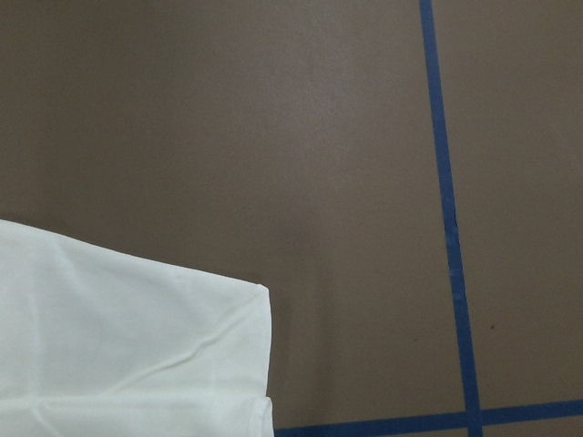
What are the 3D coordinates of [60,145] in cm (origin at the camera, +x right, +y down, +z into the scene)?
(-15.5, -4.8, 28.2)

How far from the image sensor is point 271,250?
11.09 inches

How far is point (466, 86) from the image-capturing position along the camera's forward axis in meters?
0.319

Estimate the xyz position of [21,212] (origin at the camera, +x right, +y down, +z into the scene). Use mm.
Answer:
(-175, -3, 271)

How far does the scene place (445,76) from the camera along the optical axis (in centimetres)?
31.9

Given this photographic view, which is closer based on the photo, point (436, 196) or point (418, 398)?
point (418, 398)

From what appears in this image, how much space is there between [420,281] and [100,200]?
221mm

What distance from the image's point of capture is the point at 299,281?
28.0cm

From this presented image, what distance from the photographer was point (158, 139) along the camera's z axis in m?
0.289

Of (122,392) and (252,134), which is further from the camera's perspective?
(252,134)

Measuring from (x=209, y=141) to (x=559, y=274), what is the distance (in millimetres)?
264

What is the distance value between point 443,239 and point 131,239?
21.1 cm

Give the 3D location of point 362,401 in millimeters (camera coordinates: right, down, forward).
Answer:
(44, 118, 269)

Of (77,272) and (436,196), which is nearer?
(77,272)

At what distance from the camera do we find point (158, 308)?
268 mm

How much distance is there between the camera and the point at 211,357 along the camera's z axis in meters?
0.265

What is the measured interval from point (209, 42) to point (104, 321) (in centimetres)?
20.6

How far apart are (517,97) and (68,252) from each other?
0.340 meters

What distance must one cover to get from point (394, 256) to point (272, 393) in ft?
0.395

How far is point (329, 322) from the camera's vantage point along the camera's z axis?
0.277m

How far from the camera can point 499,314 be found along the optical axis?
289mm
